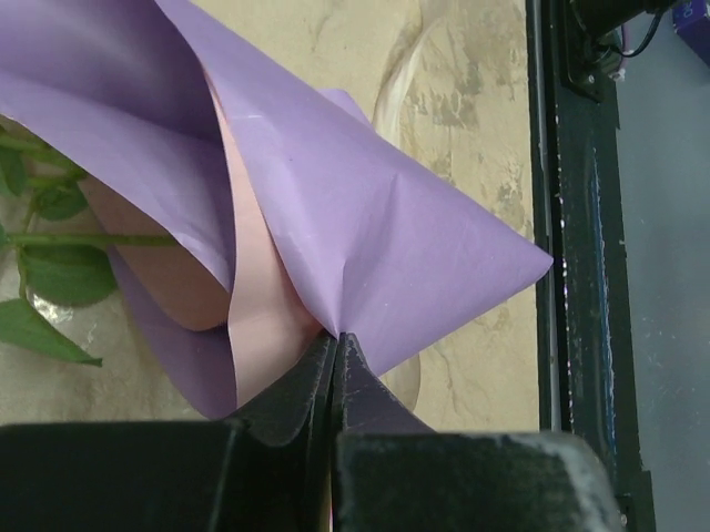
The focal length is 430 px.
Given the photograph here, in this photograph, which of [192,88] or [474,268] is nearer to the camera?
[192,88]

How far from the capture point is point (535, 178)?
413 millimetres

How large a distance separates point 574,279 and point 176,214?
389mm

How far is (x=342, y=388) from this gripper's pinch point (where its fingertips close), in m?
0.054

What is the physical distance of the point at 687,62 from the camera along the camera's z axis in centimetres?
68.0

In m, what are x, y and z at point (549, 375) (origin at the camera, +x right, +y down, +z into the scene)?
(0.166, 0.093, 0.380)

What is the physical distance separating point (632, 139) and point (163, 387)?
580 millimetres

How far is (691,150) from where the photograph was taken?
0.626 meters

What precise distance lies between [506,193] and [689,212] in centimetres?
37.9

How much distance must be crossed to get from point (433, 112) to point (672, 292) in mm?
398

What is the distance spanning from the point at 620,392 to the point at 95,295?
455 mm

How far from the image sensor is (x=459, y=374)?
0.318 meters

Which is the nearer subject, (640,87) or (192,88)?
(192,88)

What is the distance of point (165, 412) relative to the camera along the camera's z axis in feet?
0.678

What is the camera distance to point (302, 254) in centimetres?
12.5

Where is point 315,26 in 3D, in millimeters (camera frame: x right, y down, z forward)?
(-32, -167, 294)

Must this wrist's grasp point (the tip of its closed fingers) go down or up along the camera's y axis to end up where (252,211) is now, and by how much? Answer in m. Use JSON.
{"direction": "up", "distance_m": 0.041}

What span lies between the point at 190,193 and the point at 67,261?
0.099 m

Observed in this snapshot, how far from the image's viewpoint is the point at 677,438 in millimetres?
474

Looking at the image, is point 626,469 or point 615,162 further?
point 615,162

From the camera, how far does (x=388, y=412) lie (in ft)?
0.265

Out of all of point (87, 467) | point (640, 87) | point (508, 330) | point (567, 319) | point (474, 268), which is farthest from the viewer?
point (640, 87)

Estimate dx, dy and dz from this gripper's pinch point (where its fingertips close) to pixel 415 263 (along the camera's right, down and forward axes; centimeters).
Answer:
(3.0, -2.7, 2.7)

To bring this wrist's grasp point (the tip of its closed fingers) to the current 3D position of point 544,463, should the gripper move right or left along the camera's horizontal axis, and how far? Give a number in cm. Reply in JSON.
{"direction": "right", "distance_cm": 2.2}

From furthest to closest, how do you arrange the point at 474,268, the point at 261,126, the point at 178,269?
the point at 474,268, the point at 178,269, the point at 261,126

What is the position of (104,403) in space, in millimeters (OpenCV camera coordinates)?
(-116, 61, 194)

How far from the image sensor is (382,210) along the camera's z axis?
158 mm
